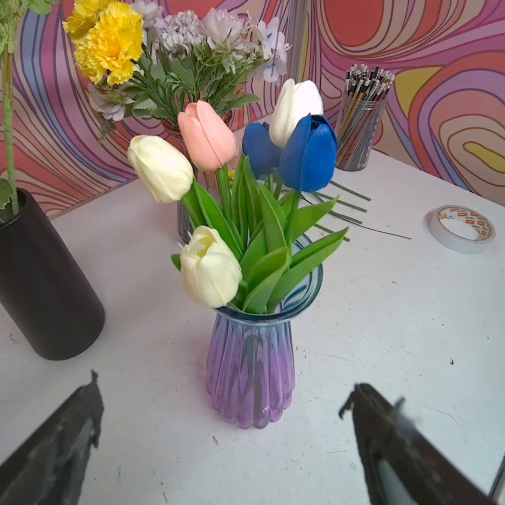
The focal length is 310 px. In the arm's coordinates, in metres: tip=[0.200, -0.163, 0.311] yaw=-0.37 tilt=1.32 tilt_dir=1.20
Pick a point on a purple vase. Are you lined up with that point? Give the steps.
Purple vase: at (250, 380)
Where the gripper would land, going straight down: below the picture
Offset right in the picture ~ 0.023 m
Offset up in the picture ~ 0.094 m
Picture right, in the arm's axes = (cos(yaw), sin(yaw)) = (cos(-0.37), sin(-0.37)) = (0.932, -0.362)
Picture up, in the arm's axes = (-sin(yaw), cos(yaw)) = (0.362, 0.932)
Move = offset right * picture right + offset up * picture up = 0.023 * (0.932, -0.362) + 0.094 * (0.362, 0.932) = (0.055, 0.079) m
Target = tip + move = (0.200, -0.163) + (0.055, 0.079) = (0.255, -0.084) m
Distance to move = sqrt(0.055**2 + 0.079**2) = 0.096 m
Lined up (within 0.02 m)? 0.096 >= 0.02, so no
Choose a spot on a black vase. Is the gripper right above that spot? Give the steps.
Black vase: at (25, 261)
Where the gripper would land, going straight down: below the picture
Offset right in the picture ~ -0.201 m
Offset up in the picture ~ 0.178 m
Picture right, in the arm's axes = (cos(yaw), sin(yaw)) = (cos(-0.37), sin(-0.37)) = (0.932, -0.362)
Picture up, in the arm's axes = (-sin(yaw), cos(yaw)) = (0.362, 0.932)
Move = offset right * picture right + offset up * picture up = -0.201 * (0.932, -0.362) + 0.178 * (0.362, 0.932) = (-0.123, 0.239) m
Target = tip + move = (0.200, -0.163) + (-0.123, 0.239) = (0.077, 0.076) m
Distance to move = sqrt((-0.123)**2 + 0.239**2) = 0.269 m
Lined up (within 0.02 m)? 0.269 >= 0.02, so no
